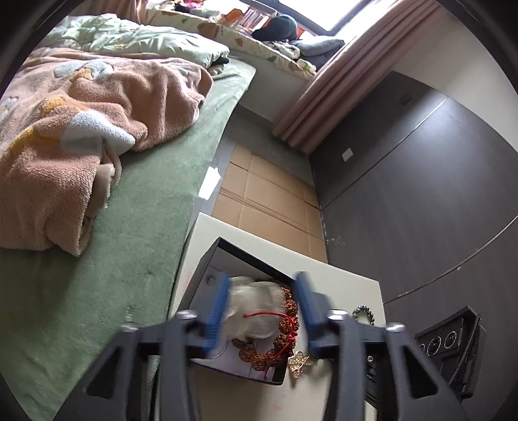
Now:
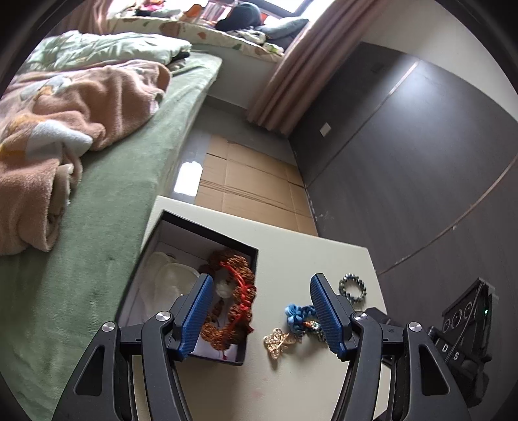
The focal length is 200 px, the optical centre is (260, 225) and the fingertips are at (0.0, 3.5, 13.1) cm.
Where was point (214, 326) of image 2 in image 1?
[255, 349]
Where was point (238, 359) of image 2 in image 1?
[276, 380]
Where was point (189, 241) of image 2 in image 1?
[232, 264]
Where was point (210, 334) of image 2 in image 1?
[252, 357]
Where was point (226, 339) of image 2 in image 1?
[270, 362]
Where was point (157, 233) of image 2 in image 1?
[209, 258]
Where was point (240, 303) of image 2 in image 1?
[288, 333]
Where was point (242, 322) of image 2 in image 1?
[288, 349]
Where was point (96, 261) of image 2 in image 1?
[134, 274]
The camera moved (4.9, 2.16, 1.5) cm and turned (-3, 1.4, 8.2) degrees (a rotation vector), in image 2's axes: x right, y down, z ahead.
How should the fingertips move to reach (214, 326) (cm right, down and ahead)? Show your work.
In image 1: (255, 349)
Lens distortion: too large to triangulate
Depth ≈ 17.4 cm
Right of the camera ≈ -4.5 cm
Down from the camera ≈ 9.9 cm
Offset = (right, down, depth) − fingertips = (-4.5, 9.9, 17.4) − (0.0, 3.5, 13.1) = (-4.5, 6.4, 4.3) cm
Would closing now pinch that exact spot? no
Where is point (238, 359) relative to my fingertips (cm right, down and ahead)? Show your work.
In image 1: (276, 380)
Lens distortion: too large to triangulate
Depth ≈ 13.1 cm
Right of the camera ≈ -1.7 cm
Down from the camera ≈ 10.6 cm
Offset = (right, down, depth) − fingertips = (-1.7, 10.6, 13.1) − (0.0, 3.5, 13.1) = (-1.7, 7.1, 0.0) cm
Would closing now pinch that exact spot? no
